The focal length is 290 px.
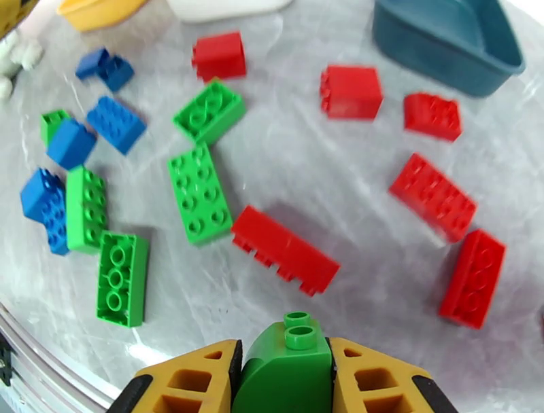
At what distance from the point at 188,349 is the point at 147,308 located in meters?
0.042

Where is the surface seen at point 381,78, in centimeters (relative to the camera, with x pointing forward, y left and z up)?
(22.3, -9.1, 11.5)

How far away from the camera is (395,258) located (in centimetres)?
18.3

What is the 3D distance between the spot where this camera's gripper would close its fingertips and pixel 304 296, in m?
0.092

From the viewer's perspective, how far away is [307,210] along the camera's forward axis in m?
0.196

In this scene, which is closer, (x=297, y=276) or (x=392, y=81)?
(x=297, y=276)

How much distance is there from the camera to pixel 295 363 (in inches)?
2.65

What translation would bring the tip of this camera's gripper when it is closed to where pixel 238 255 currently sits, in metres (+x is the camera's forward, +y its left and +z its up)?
(0.100, 0.029, 0.017)

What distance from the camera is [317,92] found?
222mm

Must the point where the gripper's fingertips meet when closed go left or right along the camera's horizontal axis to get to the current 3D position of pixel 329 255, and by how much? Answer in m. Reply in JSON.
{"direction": "right", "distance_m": 0.031}

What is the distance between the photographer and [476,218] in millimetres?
185

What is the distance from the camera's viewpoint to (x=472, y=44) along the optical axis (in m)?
0.232

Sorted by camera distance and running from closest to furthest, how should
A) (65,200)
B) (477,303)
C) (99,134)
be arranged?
(477,303), (65,200), (99,134)

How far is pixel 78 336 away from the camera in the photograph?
17.7 centimetres

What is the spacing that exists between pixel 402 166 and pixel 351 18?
0.181 metres

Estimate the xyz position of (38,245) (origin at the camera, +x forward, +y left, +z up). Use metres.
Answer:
(0.201, 0.239, -0.037)

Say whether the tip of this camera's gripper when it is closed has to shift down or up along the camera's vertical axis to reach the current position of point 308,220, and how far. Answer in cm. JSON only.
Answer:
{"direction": "up", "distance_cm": 4.1}

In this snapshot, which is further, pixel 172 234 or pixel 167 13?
pixel 167 13

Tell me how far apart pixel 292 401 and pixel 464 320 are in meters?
0.141

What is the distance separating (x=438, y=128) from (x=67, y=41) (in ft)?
1.721

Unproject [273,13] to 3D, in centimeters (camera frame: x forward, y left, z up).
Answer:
(25.5, 0.6, 20.9)

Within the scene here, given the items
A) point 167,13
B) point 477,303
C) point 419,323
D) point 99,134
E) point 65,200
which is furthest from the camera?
point 167,13

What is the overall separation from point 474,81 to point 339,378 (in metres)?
0.253

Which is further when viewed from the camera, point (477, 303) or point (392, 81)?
point (392, 81)

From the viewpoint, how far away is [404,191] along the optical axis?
17.9 cm

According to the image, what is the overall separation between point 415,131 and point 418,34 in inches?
3.23

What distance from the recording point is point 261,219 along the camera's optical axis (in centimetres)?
16.3
